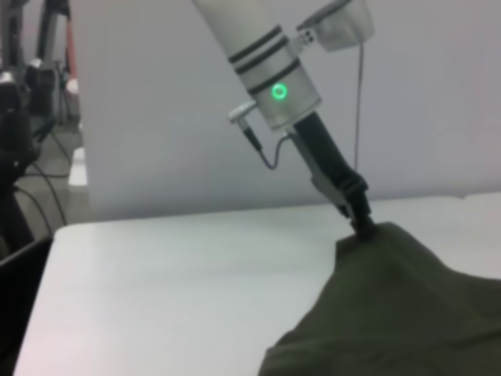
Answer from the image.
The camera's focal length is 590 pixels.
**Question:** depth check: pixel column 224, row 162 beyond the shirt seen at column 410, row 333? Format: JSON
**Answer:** {"value": true}

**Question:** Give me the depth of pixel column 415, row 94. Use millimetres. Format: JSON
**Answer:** {"value_mm": 880}

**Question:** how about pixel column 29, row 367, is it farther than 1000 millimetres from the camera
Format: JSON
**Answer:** {"value": false}

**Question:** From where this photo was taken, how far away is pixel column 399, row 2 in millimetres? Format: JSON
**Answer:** {"value_mm": 831}

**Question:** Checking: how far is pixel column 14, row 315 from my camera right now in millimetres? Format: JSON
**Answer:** {"value_mm": 708}

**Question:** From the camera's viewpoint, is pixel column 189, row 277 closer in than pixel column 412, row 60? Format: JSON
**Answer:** {"value": true}

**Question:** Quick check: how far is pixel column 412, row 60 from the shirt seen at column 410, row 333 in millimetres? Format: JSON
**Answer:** {"value_mm": 472}

